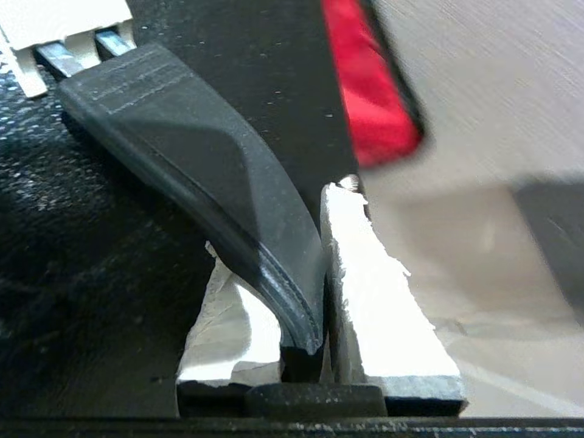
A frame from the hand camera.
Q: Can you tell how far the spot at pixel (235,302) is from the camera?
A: Maybe 0.094 metres.
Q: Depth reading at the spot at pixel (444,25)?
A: 0.228 metres.
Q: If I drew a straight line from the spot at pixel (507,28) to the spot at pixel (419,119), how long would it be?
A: ~0.081 metres
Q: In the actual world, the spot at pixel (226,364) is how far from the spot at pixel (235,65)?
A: 0.113 metres
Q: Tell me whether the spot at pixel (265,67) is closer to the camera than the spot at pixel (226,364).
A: No.
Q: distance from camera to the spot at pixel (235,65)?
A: It's roughly 0.149 metres from the lens.
